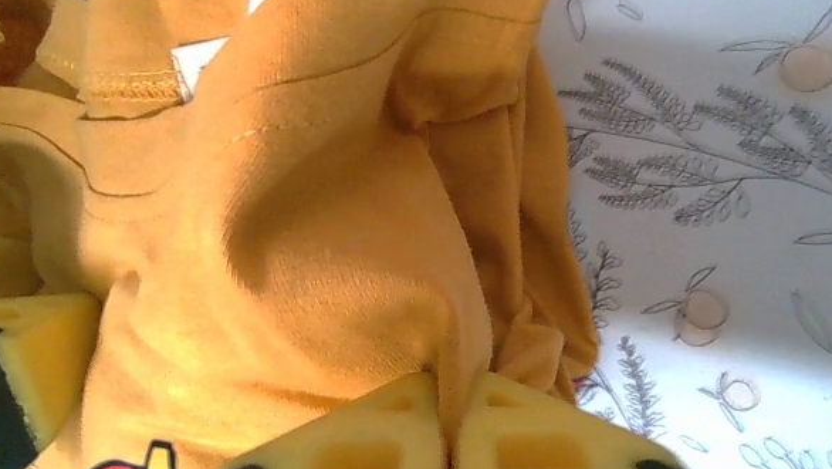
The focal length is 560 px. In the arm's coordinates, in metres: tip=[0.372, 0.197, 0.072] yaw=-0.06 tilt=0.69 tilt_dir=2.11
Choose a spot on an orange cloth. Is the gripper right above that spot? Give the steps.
Orange cloth: pixel (334, 225)
Going straight down, the gripper lands at: (495, 372)
Error right in the picture ≈ -0.014 m
Error up in the picture ≈ 0.029 m
Picture right, in the arm's axes = (cos(yaw), sin(yaw)) = (cos(-0.06), sin(-0.06)) = (0.998, -0.060)
Picture up, in the arm's axes = (-sin(yaw), cos(yaw)) = (0.060, 0.998)
Move = error right × picture right + error up × picture up = -0.014 × (0.998, -0.060) + 0.029 × (0.060, 0.998) = (-0.012, 0.030) m
Goal = tip + move = (0.372, 0.197) + (-0.012, 0.030) = (0.360, 0.227) m
Length of the move = √((-0.012)² + 0.030²) = 0.032 m
Lined up (within 0.02 m)? 0.032 ≥ 0.02, so no
